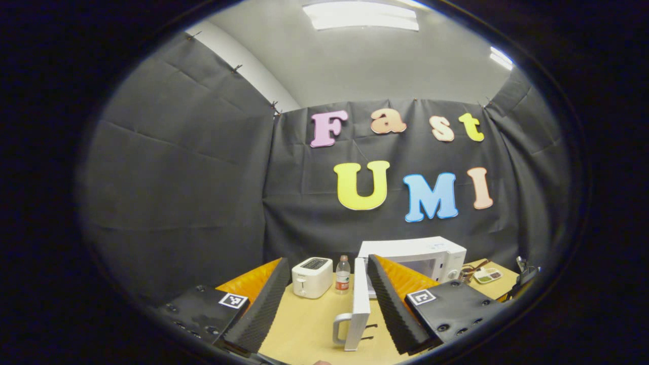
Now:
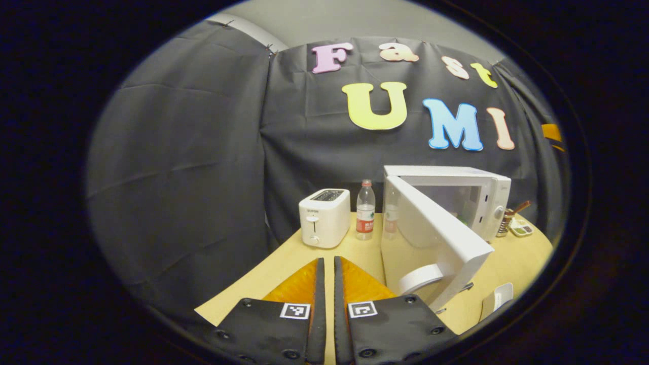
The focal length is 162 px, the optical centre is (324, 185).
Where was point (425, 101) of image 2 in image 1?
[405, 178]
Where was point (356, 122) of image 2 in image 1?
[343, 203]
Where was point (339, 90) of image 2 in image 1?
[331, 169]
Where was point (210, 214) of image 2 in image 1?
[218, 266]
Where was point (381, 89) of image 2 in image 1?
[367, 170]
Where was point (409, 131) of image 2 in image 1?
[389, 208]
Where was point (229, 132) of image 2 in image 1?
[238, 201]
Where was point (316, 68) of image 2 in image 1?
[314, 141]
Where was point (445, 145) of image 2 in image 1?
[420, 218]
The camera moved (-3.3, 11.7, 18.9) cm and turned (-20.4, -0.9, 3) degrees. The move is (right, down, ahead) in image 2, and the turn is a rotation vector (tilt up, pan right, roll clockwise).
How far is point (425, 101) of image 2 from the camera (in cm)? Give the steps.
Match in image 1: (405, 178)
Lens distortion: too large to triangulate
Depth: about 62.6 cm
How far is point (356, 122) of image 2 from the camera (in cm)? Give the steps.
Match in image 1: (343, 203)
Lens distortion: too large to triangulate
Depth: about 73.5 cm
